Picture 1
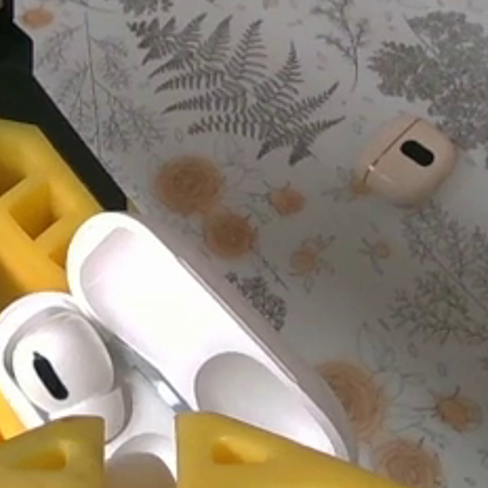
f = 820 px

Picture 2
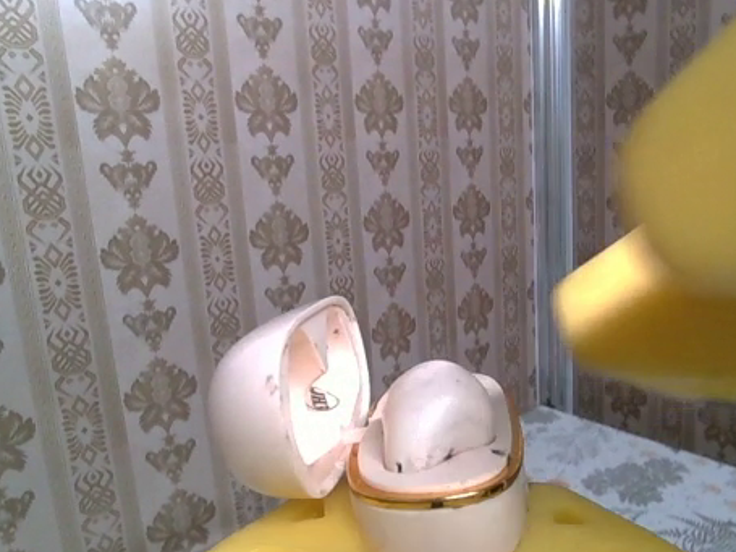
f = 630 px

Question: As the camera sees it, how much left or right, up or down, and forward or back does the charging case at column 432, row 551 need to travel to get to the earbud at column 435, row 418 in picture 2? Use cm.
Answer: 0.0 cm right, then 1.3 cm up, then 0.7 cm forward

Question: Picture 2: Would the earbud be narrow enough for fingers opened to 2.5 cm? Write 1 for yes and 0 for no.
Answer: 1

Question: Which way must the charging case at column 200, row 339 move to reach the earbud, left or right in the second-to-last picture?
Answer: left

